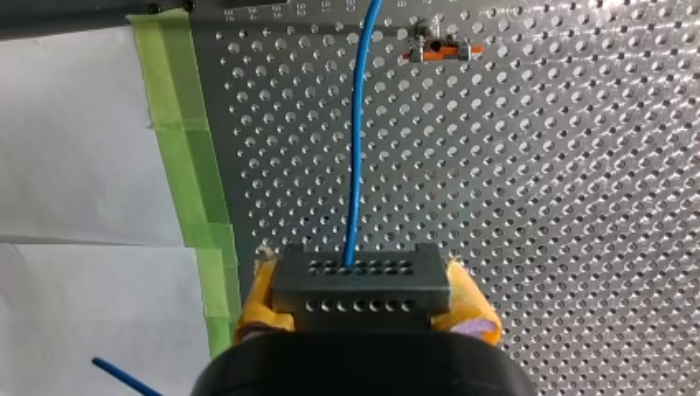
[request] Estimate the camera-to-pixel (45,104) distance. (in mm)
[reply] Close to 452 millimeters.
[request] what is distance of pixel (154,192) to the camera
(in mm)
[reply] The depth is 476 millimeters.
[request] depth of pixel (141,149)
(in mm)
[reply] Roughly 460 millimeters.
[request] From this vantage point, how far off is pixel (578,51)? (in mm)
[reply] Somewhere near 397 millimeters.
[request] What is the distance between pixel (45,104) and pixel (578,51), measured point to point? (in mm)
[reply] About 462 millimeters.
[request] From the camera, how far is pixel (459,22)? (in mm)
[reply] About 395 millimeters from the camera.
